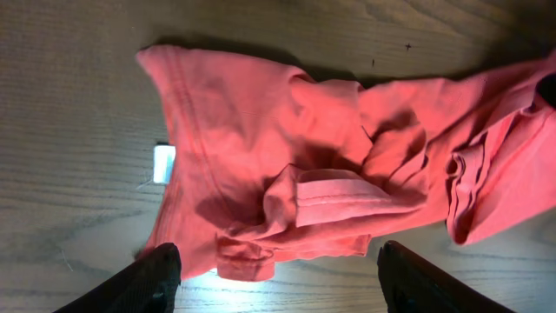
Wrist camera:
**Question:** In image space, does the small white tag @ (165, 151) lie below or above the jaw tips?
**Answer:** In the picture, the small white tag @ (165, 151) is above the jaw tips.

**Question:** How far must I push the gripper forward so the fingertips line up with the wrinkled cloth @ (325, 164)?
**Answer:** About 153 mm, forward only.

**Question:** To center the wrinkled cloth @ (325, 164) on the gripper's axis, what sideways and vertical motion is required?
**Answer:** Move the gripper 41 mm right and 45 mm down.

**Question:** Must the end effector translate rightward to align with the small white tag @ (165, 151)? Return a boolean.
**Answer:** False

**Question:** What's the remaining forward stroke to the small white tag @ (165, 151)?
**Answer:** Close to 140 mm.

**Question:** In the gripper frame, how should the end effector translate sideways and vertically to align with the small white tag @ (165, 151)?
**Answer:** Go 95 mm left and 26 mm down.

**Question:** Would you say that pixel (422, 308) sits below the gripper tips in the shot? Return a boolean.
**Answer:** True.

